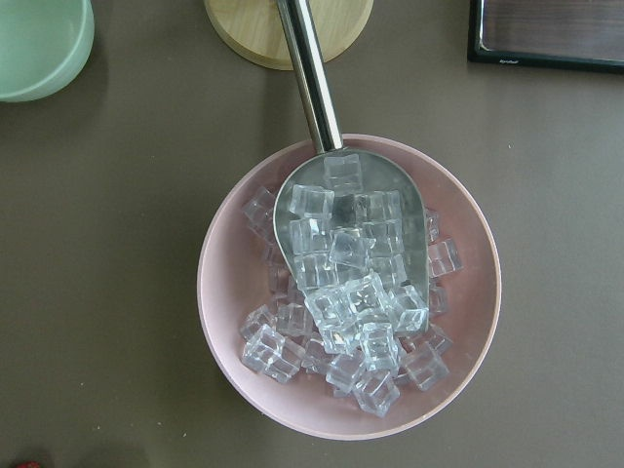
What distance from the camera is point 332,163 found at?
28.6cm

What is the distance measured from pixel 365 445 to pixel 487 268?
192 millimetres

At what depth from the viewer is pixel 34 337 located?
0.384 m

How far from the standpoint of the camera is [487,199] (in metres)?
0.398

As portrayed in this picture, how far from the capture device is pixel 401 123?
0.399 m

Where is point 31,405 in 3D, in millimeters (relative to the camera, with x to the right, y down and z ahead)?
(-240, 147, 382)

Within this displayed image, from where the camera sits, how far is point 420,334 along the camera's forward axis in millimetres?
322

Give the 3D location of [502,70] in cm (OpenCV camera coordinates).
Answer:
(16.9, -14.5, 40.3)

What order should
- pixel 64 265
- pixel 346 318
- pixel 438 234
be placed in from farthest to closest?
pixel 64 265
pixel 438 234
pixel 346 318

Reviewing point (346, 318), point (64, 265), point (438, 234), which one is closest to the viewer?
point (346, 318)

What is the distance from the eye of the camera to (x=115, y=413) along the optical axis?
0.383m

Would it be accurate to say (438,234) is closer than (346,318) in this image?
No

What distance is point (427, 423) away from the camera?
38.9 cm

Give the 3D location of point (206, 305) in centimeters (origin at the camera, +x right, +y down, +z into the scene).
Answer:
(-7.0, 4.8, 29.6)

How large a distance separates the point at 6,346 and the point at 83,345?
66mm

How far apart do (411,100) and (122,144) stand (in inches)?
10.13

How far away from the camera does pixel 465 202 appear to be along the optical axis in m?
0.303

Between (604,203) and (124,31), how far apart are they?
1.481 feet

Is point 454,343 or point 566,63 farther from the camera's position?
point 566,63

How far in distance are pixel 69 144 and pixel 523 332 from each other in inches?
16.85

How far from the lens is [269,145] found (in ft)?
1.300

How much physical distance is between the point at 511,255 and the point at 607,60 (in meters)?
0.189

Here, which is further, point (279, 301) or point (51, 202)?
point (51, 202)
